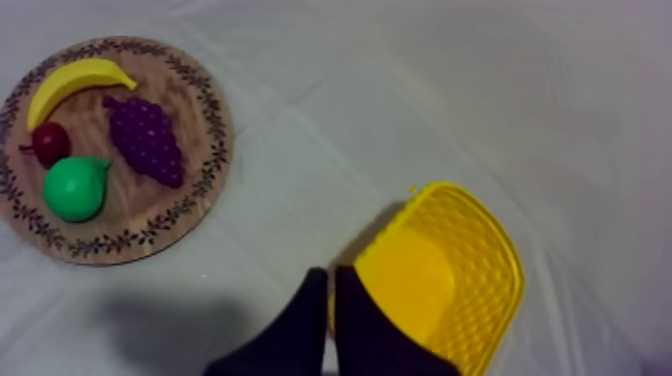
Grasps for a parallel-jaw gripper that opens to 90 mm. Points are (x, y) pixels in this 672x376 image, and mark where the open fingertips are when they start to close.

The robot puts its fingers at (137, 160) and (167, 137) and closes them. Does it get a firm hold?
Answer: No

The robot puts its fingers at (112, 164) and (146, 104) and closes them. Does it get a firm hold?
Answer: Yes

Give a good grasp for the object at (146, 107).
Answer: [[127, 169], [177, 129]]

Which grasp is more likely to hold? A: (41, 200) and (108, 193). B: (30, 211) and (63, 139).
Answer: A

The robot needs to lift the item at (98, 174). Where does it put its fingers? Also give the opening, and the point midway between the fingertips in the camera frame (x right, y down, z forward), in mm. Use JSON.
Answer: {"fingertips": [[39, 194], [111, 185]], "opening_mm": 81, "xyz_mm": [-271, 1, 318]}

